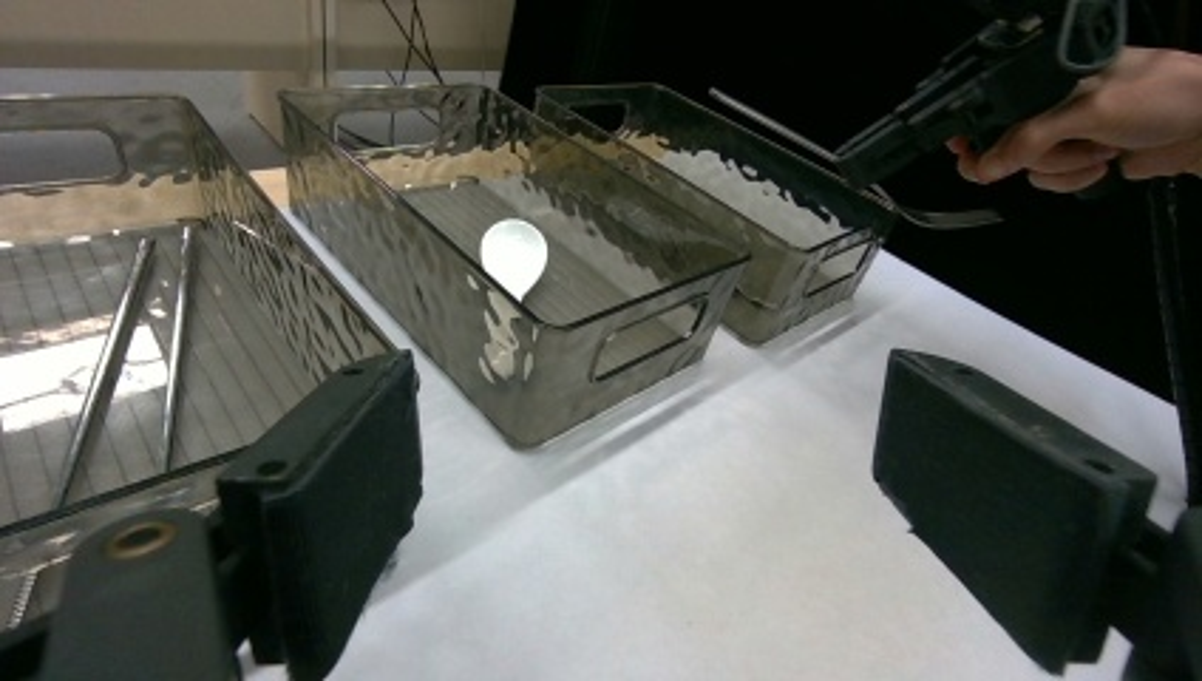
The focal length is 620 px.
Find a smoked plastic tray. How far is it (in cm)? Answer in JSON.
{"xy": [423, 163], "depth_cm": 46.2}
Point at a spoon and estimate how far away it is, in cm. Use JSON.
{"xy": [511, 245], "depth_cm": 39.5}
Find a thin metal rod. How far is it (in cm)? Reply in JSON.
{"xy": [103, 384], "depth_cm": 26.1}
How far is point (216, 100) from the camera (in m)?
1.422
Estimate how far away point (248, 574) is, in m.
0.065
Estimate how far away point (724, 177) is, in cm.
55.6
